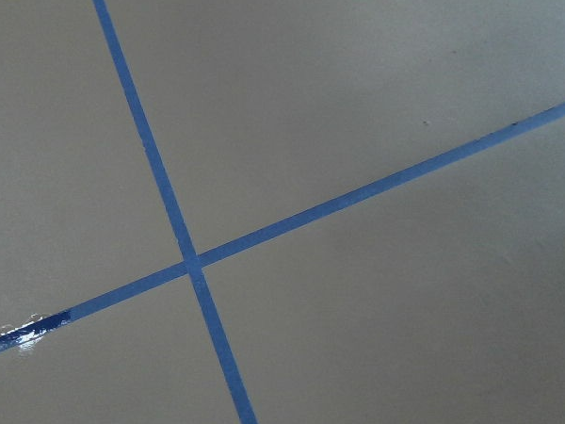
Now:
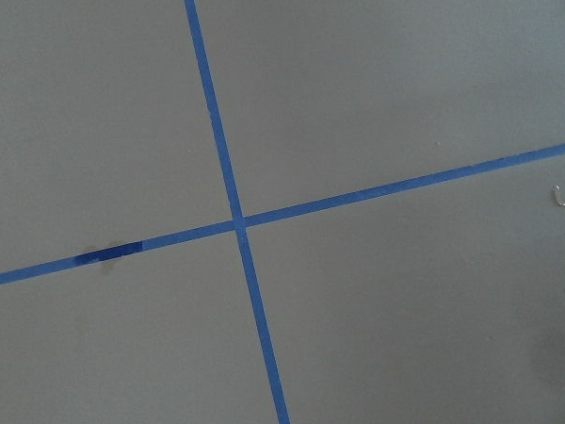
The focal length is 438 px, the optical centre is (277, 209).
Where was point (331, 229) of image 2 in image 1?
[314, 250]
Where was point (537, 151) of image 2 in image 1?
[556, 107]
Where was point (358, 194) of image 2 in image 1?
[340, 200]
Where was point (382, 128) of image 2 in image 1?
[355, 118]
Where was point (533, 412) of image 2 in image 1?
out of view
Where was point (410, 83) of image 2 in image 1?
[377, 63]
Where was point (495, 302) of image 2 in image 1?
[563, 310]
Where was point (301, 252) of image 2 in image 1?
[279, 286]
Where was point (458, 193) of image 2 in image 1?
[470, 175]
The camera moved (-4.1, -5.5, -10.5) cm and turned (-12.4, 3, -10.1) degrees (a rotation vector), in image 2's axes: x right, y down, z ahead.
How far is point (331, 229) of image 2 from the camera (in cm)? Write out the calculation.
In image 1: (314, 250)
Lens distortion: small
Without the rotation = (314, 250) rotated by (12.4, -3, 10.1) degrees = (292, 159)
Shift in y = 159 - 229 = -70 px
Pixels from centre = 159 - 209 = -50 px
Depth = (focal length · move down - pixels from centre · move ahead) / shift = (438 · (-5.5) - (-50) · (-10.5)) / (-70) = (-2409 - 525) / (-70) = -2934 / (-70) = 41.9 cm
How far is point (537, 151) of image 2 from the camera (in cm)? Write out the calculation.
In image 1: (556, 107)
Lens distortion: small
Without the rotation = (556, 107) rotated by (12.4, -3, 10.1) degrees = (563, 58)
Shift in y = 58 - 151 = -93 px
Pixels from centre = 58 - 209 = -151 px
Depth = (focal length · move down - pixels from centre · move ahead) / shift = (438 · (-5.5) - (-151) · (-10.5)) / (-93) = (-2409 - 1585.5) / (-93) = -3994.5 / (-93) = 43.0 cm
